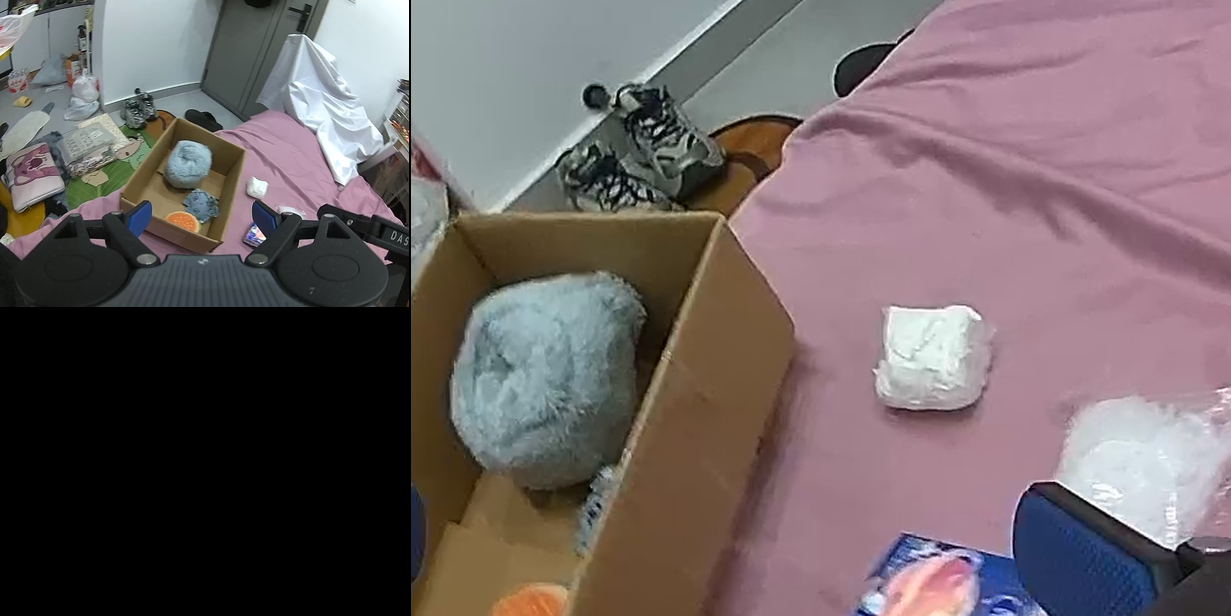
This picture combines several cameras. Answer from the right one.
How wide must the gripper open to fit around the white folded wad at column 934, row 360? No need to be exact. around 44 mm
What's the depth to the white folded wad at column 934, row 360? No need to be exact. around 341 mm
